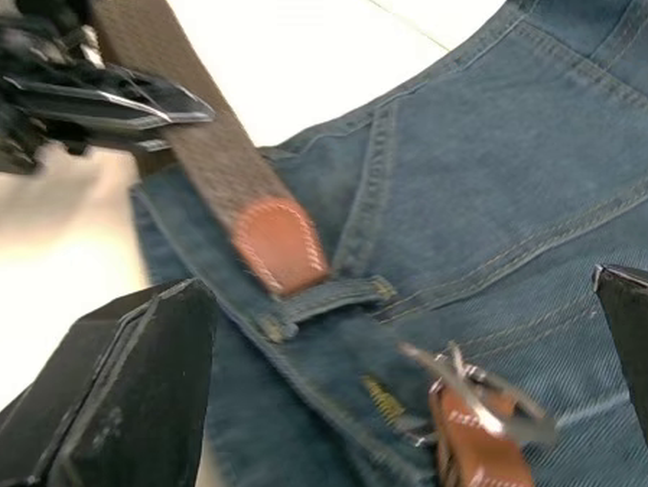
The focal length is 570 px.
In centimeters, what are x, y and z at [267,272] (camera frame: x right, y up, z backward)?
(-2.1, -1.1, -22.1)

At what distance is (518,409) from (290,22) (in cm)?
39.3

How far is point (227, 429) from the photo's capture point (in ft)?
0.65

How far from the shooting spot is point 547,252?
23.6cm

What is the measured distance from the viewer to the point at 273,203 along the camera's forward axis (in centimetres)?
23.3

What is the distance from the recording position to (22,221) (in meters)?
0.33

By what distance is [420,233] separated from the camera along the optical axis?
25.3 centimetres

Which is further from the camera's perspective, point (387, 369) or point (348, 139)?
point (348, 139)

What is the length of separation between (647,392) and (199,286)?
0.241 ft

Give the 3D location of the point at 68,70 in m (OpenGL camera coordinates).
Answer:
(-0.109, 0.074, -0.251)

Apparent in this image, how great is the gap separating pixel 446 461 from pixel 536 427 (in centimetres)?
3.0

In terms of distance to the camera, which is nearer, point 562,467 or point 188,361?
point 188,361

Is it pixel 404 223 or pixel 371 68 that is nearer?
pixel 404 223

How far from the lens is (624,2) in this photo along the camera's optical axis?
1.050 feet

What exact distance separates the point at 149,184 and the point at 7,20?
88 mm

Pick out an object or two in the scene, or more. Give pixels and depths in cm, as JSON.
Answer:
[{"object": "buckle", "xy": [487, 403], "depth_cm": 16.4}]

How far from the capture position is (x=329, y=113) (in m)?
0.36

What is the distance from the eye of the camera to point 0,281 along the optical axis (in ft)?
0.96
